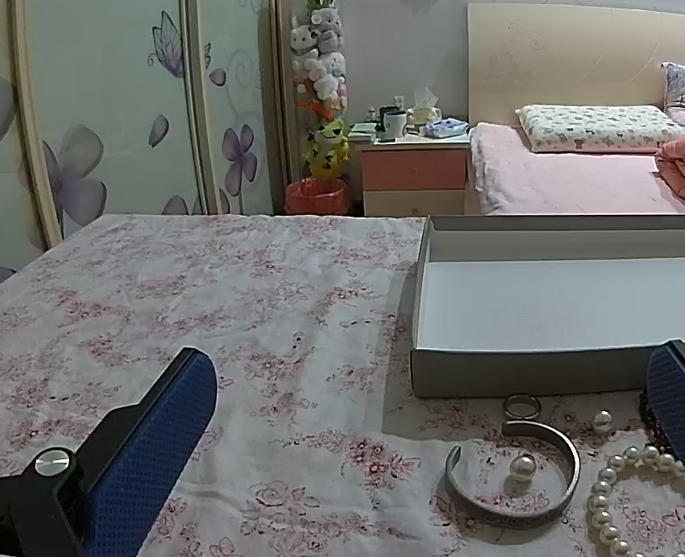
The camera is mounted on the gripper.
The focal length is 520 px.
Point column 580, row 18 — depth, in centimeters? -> 187.7 cm
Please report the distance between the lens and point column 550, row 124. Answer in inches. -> 71.4 in
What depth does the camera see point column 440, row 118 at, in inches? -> 83.6 in
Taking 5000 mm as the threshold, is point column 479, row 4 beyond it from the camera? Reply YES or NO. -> NO
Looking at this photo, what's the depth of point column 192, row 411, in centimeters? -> 10.5 cm
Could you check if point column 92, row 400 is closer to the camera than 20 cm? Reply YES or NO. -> NO
